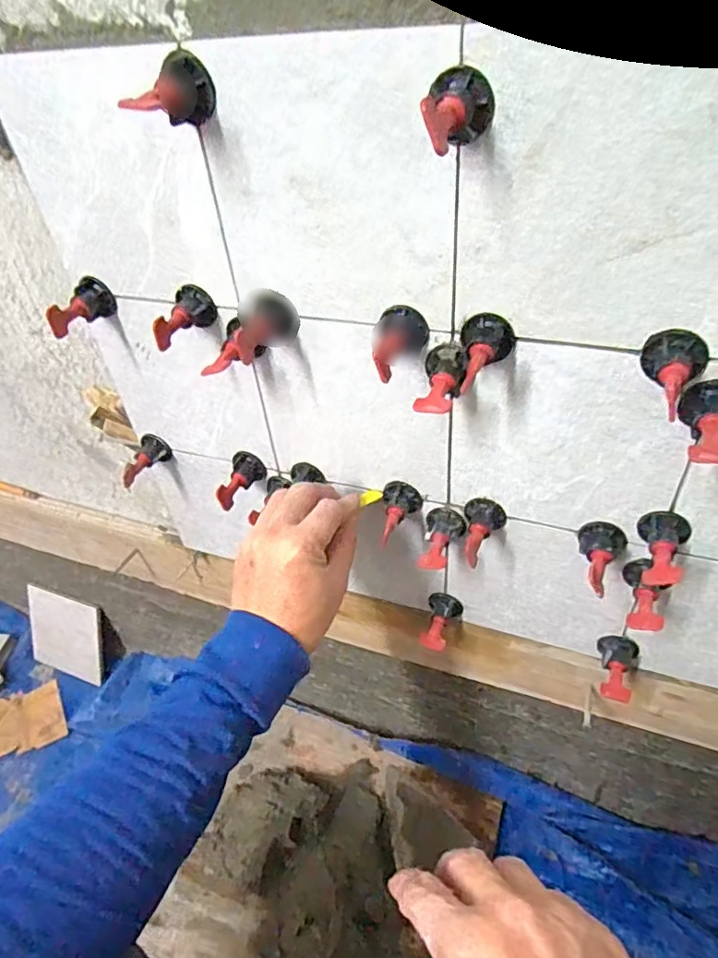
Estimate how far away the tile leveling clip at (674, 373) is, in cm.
30.1
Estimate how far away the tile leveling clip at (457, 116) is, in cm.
26.3
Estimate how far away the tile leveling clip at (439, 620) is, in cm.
52.2
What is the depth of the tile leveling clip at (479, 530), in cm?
42.9
